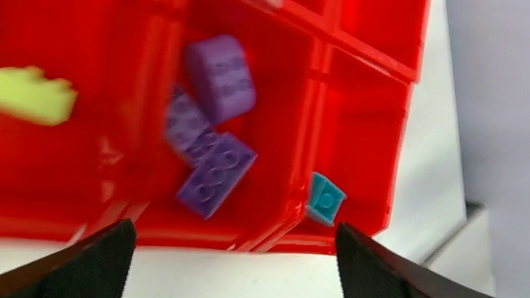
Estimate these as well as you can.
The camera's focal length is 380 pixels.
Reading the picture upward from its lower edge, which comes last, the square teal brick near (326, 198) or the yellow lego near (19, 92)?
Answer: The yellow lego
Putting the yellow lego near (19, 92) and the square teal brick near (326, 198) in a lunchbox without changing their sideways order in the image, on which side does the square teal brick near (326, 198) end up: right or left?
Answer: Right
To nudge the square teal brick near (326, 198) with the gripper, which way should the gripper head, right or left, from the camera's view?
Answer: Right
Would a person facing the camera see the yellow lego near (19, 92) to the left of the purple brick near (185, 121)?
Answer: No
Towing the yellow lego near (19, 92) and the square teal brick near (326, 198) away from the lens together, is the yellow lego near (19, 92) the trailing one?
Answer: Yes
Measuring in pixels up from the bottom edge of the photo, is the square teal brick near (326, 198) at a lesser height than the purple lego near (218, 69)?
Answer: Yes
